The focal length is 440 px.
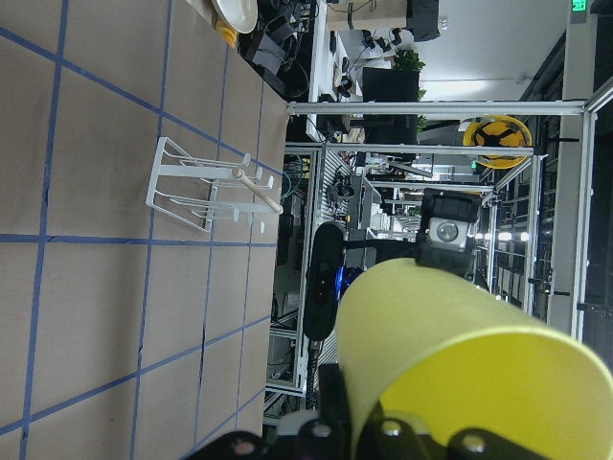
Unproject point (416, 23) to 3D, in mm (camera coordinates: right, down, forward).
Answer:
(523, -1019, 2171)

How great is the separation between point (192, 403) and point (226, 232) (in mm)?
408

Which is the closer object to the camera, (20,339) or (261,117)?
(20,339)

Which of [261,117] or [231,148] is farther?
[261,117]

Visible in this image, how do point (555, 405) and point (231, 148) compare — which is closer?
point (555, 405)

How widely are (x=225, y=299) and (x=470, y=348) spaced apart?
102.0 centimetres

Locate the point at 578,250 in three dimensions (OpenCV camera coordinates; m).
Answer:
(0.846, 0.059, 1.396)

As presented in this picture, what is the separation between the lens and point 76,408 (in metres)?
0.66

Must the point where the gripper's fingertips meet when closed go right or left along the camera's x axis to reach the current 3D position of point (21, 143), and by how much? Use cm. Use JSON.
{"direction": "left", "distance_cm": 36.6}

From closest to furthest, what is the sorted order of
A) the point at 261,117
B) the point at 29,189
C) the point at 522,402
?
the point at 522,402, the point at 29,189, the point at 261,117

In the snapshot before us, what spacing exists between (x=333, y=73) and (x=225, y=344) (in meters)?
1.75

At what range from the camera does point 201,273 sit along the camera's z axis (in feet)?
3.30

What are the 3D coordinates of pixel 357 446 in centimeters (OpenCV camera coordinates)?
(1.2, 5.5, 11.4)

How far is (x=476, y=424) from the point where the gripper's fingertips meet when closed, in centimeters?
5.0

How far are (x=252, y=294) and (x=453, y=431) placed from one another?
1174mm

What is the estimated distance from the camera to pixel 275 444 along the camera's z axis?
0.375ft

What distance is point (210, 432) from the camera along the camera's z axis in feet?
3.64

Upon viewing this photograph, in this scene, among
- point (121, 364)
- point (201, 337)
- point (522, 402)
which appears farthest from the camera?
point (201, 337)

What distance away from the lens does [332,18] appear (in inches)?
88.42

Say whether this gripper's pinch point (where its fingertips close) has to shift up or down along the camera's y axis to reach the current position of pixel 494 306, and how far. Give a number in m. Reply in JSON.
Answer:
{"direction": "up", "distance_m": 0.035}

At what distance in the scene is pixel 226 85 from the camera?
3.474 ft

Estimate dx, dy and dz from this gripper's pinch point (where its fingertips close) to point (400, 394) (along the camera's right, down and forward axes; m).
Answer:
(0.023, 0.005, 0.011)

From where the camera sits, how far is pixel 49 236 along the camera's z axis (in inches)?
23.38

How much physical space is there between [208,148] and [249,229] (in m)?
0.32

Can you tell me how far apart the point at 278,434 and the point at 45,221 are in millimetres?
581

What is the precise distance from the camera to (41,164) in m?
0.57

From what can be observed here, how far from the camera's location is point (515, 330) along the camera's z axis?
11.2 centimetres
